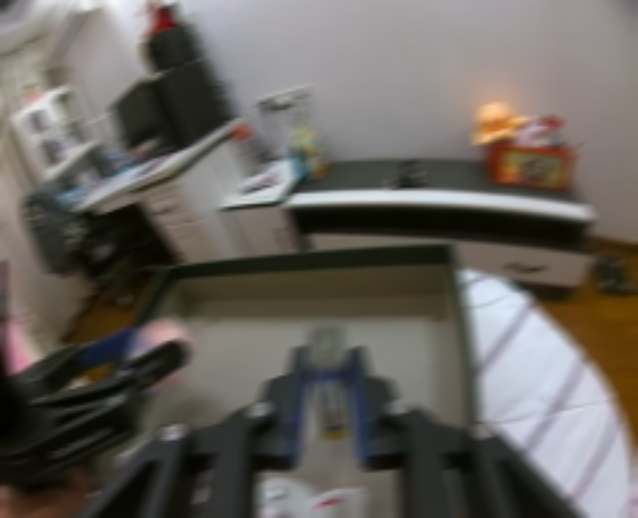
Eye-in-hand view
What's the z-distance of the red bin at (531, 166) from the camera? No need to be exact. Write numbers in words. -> Seventy-five centimetres
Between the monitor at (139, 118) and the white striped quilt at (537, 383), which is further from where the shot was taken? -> The monitor
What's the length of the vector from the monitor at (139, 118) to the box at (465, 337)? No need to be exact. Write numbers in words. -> One hundred seventy-five centimetres
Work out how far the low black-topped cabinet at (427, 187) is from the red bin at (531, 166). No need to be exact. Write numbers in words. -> Forty-one centimetres
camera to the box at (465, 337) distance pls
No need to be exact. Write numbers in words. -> Fourteen centimetres
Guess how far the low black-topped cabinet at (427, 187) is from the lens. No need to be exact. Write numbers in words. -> Ninety-three centimetres
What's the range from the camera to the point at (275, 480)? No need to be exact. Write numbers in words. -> Eleven centimetres
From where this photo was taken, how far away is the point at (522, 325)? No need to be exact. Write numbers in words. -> Eighteen centimetres
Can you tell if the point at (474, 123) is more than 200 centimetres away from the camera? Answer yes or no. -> No
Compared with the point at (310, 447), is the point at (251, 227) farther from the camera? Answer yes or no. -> Yes
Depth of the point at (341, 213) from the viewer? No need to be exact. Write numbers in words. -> One hundred three centimetres
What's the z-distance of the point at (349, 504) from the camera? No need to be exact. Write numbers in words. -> Ten centimetres
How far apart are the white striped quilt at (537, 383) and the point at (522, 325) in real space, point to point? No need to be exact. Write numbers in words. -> Five centimetres
